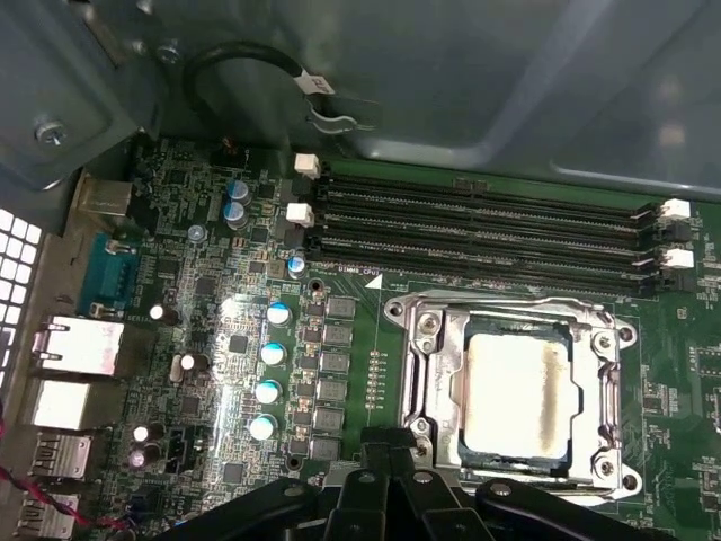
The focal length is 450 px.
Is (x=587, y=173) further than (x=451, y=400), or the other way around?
(x=587, y=173)

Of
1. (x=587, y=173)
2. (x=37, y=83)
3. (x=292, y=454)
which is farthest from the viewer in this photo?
(x=587, y=173)

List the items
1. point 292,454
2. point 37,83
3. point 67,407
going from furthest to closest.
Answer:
point 292,454 → point 67,407 → point 37,83

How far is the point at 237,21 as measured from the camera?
0.422ft

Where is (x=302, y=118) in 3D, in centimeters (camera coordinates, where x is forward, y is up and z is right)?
(17.2, 6.1, -2.2)

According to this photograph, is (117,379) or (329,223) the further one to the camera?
(329,223)

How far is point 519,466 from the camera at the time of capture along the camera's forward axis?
0.16 metres

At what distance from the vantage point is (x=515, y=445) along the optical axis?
6.44 inches

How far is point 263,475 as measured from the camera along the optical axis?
164mm

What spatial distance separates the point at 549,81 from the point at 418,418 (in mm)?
124

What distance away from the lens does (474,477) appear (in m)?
0.16

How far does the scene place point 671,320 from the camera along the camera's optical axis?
185 mm

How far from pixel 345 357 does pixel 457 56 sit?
109mm

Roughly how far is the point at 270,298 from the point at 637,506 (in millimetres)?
163

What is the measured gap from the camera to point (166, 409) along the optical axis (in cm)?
16.7

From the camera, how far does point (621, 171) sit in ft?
0.61

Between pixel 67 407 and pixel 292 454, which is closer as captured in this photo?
pixel 67 407

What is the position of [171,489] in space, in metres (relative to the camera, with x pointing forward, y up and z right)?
(0.161, -0.078, -0.069)

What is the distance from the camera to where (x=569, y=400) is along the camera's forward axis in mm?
168

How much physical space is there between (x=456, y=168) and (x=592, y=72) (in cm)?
7.0

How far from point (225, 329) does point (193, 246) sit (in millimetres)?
37

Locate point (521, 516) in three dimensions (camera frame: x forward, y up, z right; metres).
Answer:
(0.101, -0.055, 0.037)

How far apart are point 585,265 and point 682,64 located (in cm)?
8.3
